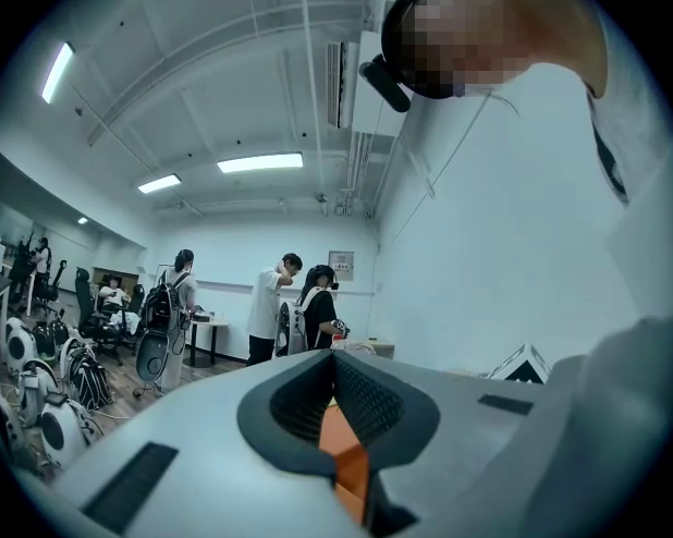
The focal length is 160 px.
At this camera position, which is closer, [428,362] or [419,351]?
[428,362]

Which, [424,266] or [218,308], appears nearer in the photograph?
[424,266]

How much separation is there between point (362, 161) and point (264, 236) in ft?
7.392

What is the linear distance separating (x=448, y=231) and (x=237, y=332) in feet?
11.493

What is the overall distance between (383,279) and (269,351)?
1.885 m

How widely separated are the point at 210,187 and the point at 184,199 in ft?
2.690

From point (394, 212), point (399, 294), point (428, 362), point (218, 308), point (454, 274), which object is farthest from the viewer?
point (218, 308)

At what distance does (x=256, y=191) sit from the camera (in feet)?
9.419

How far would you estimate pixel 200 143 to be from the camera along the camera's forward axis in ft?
5.992

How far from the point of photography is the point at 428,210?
1320 millimetres

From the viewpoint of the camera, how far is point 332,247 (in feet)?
10.018

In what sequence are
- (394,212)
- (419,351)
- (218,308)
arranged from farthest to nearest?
(218,308), (394,212), (419,351)

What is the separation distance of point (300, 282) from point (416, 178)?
2.383m

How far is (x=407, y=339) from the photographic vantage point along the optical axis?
153.0cm

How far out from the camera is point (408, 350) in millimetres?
1468

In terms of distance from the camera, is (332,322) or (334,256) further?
(334,256)

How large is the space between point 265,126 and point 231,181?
1358 mm

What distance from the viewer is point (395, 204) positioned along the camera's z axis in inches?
85.44

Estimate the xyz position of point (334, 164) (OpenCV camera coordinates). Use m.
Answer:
(-0.019, -1.655, 2.364)

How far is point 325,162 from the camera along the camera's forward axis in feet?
7.638

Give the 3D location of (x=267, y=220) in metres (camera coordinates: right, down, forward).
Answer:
(-1.426, -1.007, 3.177)

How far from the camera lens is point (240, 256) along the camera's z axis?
3.010 meters

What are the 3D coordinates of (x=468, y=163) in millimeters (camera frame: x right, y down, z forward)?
(837, -661, 774)
